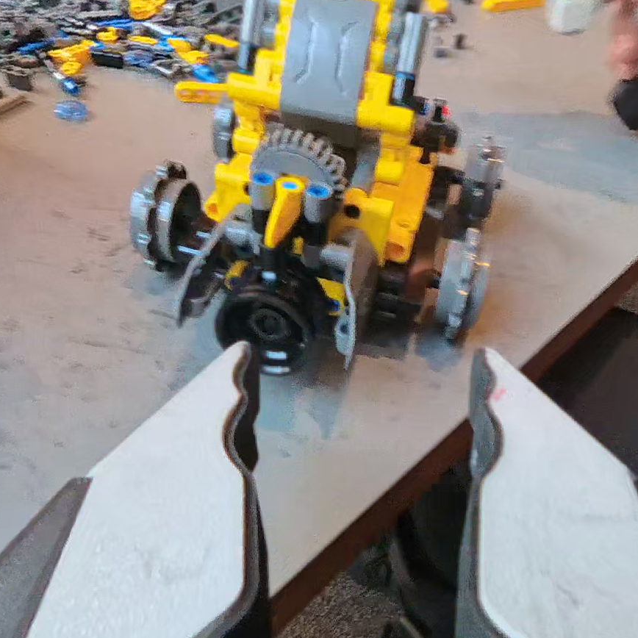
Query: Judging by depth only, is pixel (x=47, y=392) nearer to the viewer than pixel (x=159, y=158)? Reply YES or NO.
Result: YES
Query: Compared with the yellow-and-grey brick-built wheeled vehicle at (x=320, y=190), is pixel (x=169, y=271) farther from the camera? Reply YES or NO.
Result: YES
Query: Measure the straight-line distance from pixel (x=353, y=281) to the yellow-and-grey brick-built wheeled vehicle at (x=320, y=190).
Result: distance from pixel (x=353, y=281) to the yellow-and-grey brick-built wheeled vehicle at (x=320, y=190) is roughly 3 cm
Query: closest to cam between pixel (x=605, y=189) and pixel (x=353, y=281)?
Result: Looking at pixel (x=605, y=189) and pixel (x=353, y=281), what sits nearer the lens is pixel (x=353, y=281).
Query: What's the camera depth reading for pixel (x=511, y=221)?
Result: The range from the camera to pixel (x=511, y=221) is 29 cm.
